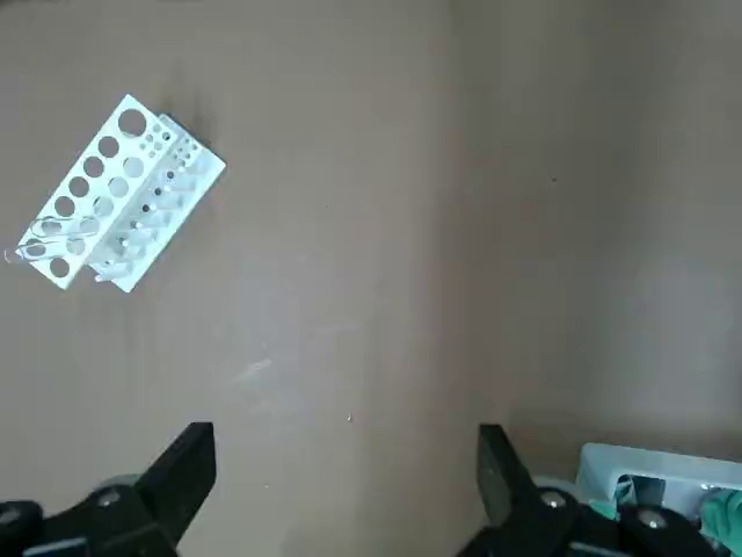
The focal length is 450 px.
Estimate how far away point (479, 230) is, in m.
0.597
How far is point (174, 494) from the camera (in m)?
0.113
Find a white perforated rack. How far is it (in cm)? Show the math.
Location: (143, 173)
Opposite edges: (68, 173), (163, 247)
Span in pixels = sqrt((163 - 68)**2 + (247 - 173)**2) = 120 px
Real span ~ 14.0 cm
Depth = focal length * real span / span in pixels = 450 * 14.0 / 120 = 52.5 cm
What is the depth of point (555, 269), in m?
0.605
